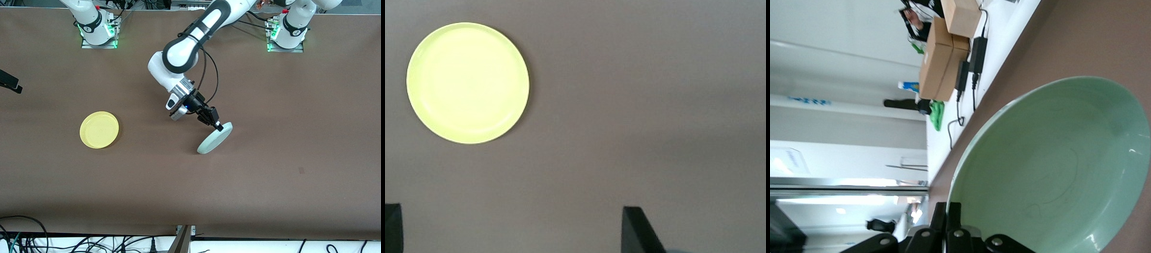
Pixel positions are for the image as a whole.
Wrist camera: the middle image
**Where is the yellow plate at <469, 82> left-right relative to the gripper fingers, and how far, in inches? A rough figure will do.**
4 in to the left

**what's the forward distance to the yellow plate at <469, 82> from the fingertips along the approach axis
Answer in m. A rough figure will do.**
0.41 m

